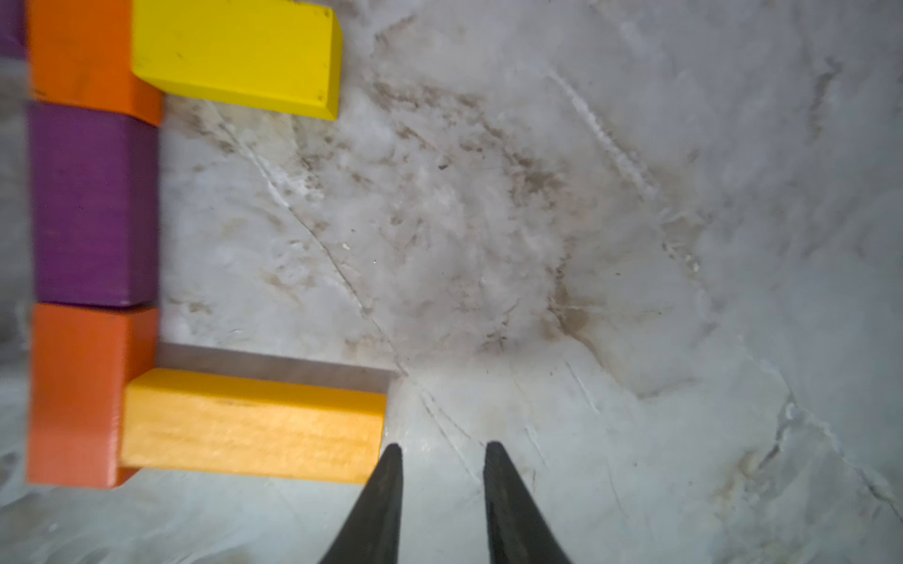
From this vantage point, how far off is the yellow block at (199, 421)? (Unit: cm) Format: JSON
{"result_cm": 11.6}
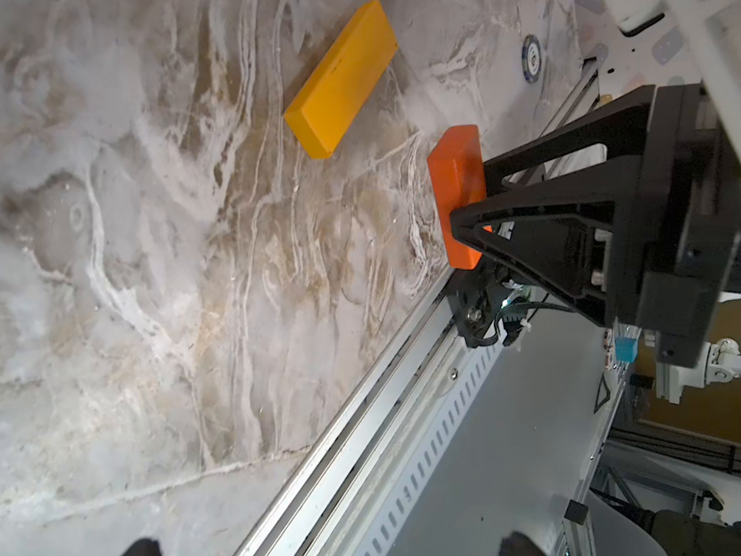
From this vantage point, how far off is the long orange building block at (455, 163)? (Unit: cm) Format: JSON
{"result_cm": 20.7}
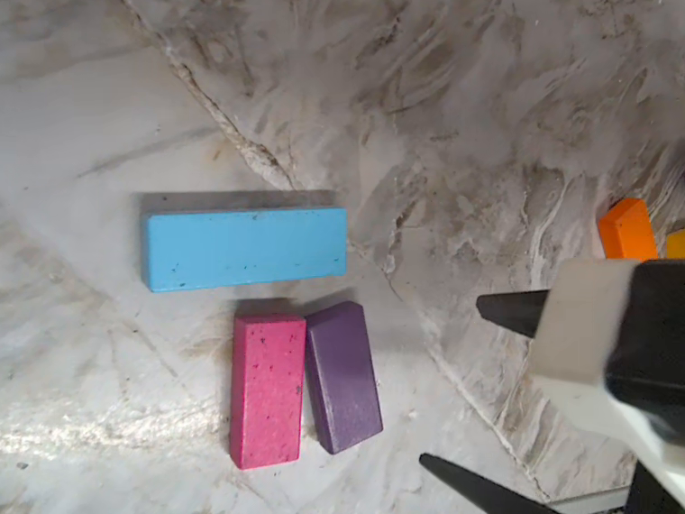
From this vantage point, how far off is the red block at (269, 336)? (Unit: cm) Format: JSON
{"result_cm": 25.7}
